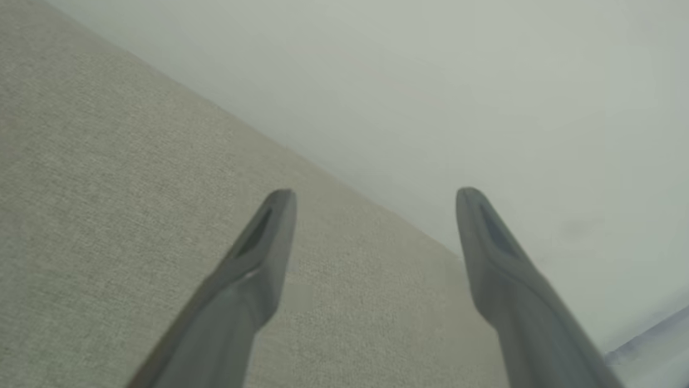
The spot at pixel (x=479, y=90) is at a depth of 64.0 cm.
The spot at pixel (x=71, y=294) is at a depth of 21.1 cm.
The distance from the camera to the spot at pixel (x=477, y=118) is 66.9 cm.
